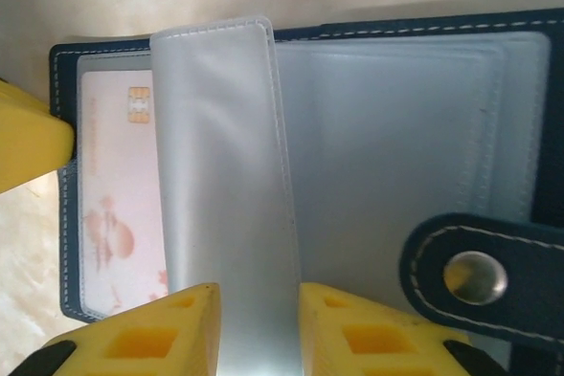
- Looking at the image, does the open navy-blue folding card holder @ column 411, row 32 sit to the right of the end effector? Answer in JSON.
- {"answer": true}
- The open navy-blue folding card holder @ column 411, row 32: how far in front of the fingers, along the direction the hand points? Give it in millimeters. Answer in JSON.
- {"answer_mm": 25}
